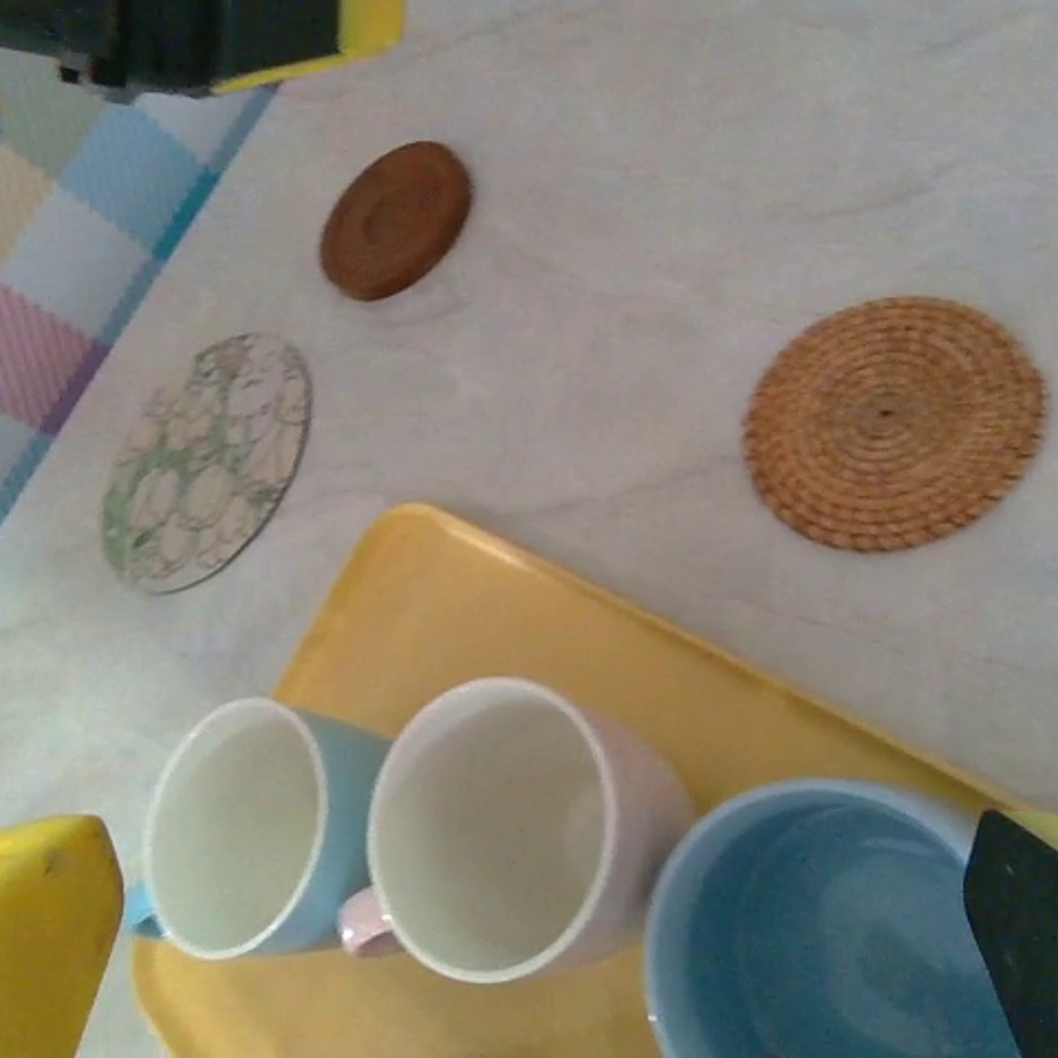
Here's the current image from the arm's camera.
Suppose the fingers open to 7 cm. Is the woven coaster at [895, 419] narrow enough to slip between them?
Nope.

Keeping the pale blue cup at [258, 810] where it is, which way must the woven coaster at [895, 419] be moved to reach it, right or left?
Left.

Determine whether the pale blue cup is down or up from the woven coaster at [895, 419] in the image.
Down.

